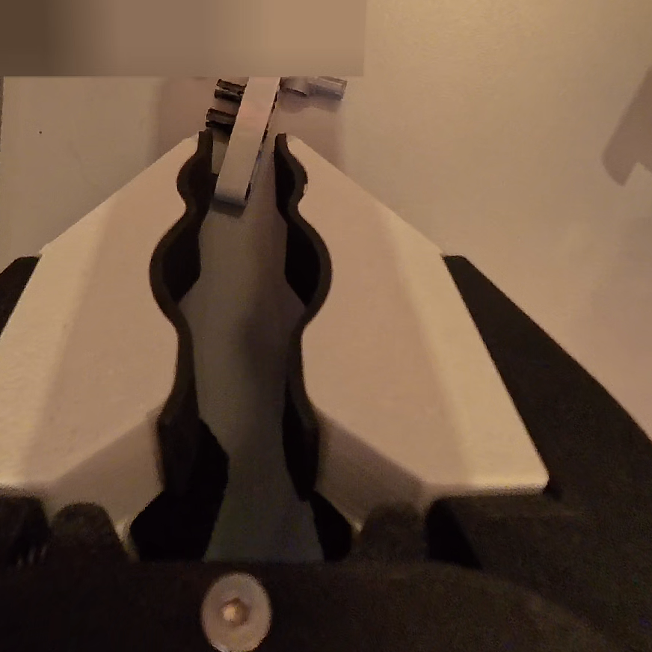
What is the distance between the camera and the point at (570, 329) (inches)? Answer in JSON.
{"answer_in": 6.2}
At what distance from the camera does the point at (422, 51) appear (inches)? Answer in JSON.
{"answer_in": 5.9}
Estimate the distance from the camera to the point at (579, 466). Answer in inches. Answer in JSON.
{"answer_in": 2.9}
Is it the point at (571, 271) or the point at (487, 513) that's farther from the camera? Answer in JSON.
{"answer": "point at (571, 271)"}
